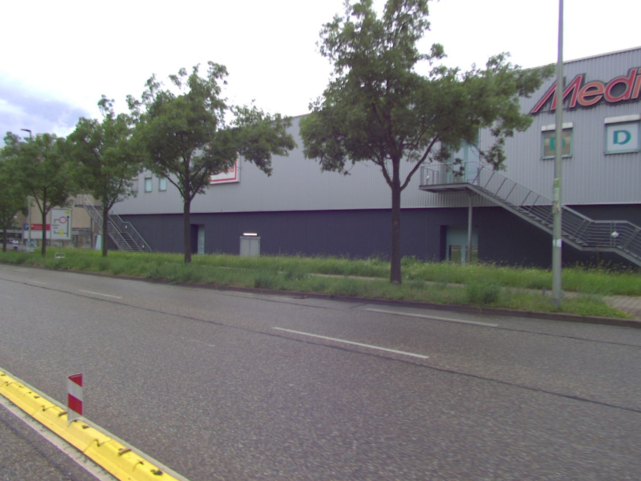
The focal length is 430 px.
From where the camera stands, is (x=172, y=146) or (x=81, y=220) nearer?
(x=172, y=146)

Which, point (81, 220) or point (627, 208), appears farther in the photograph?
point (81, 220)

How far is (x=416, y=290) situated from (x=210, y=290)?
6898mm

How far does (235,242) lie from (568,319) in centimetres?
3011

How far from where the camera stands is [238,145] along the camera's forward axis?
1723 cm

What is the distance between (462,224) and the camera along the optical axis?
25.3m

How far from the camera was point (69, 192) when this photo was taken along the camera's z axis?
28.3 m

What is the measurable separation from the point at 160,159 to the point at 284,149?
5.70 meters

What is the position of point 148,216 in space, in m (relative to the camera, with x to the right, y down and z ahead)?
(-18.06, -2.48, 44.56)

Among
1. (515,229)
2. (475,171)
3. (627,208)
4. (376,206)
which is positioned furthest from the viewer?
(376,206)

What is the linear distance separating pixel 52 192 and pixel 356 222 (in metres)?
21.8

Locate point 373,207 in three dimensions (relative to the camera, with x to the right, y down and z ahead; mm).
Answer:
(3444, -2100, 28556)

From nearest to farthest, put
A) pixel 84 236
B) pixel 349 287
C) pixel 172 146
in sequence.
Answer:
1. pixel 349 287
2. pixel 172 146
3. pixel 84 236

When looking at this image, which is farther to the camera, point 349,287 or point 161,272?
point 161,272

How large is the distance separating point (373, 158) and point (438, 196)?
11.3 metres

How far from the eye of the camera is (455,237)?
26487 mm

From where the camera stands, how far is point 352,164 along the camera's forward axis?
12.6 metres

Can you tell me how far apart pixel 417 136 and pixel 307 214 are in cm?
2098

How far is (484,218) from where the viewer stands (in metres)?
24.6

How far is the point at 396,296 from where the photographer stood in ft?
38.0

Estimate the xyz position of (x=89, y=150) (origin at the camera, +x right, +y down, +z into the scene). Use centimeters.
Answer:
(-1181, -446, 2147)

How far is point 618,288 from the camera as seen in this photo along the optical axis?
12655 millimetres

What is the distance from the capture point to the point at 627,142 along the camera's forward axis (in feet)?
67.8
